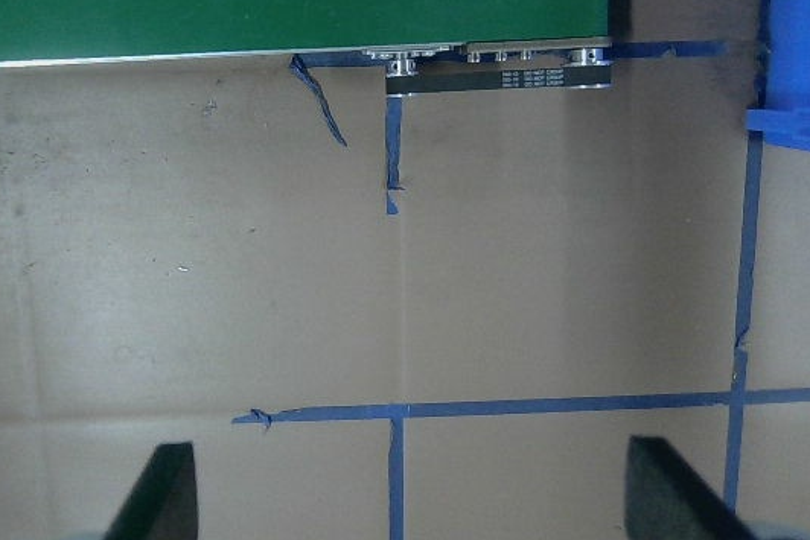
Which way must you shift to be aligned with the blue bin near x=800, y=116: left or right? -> Right.
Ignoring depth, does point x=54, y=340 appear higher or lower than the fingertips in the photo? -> Higher.
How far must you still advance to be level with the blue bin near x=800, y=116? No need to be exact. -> 10 in.
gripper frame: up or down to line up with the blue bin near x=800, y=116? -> Up.
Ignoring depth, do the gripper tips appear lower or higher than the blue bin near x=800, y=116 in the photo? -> Lower.
